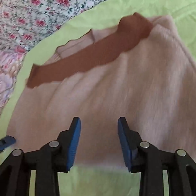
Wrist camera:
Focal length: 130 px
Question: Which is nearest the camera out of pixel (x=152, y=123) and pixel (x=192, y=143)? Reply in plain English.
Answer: Of pixel (x=152, y=123) and pixel (x=192, y=143), the one in front from the camera's view is pixel (x=192, y=143).

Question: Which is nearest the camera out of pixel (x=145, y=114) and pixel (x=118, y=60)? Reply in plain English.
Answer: Of pixel (x=145, y=114) and pixel (x=118, y=60), the one in front from the camera's view is pixel (x=145, y=114).

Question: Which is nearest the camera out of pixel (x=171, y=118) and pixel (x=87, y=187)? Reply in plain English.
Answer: Of pixel (x=171, y=118) and pixel (x=87, y=187), the one in front from the camera's view is pixel (x=171, y=118).

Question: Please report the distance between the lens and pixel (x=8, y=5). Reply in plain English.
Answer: Pixel (x=8, y=5) appears at a camera distance of 13.9 inches.

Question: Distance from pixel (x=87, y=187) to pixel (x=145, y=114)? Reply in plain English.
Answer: Taking depth into account, pixel (x=145, y=114) and pixel (x=87, y=187) are 4.8 inches apart.

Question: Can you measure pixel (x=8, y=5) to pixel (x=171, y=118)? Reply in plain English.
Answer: Between pixel (x=8, y=5) and pixel (x=171, y=118), the distance is 27.0 inches.

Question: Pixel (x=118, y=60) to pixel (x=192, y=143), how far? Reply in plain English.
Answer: Pixel (x=192, y=143) lies at a distance from pixel (x=118, y=60) of about 6.6 inches.

